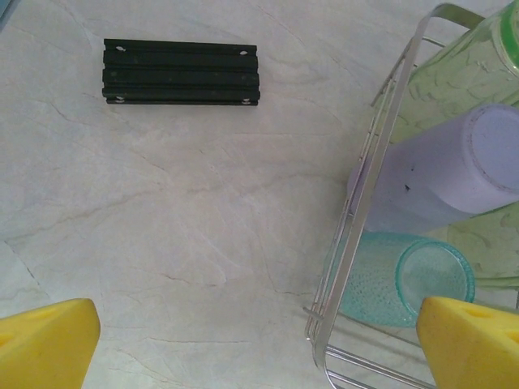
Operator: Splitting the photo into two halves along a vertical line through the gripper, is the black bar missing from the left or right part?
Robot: right
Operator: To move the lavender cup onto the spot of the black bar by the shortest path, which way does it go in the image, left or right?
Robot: left
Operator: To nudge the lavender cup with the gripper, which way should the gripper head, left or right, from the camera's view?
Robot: right
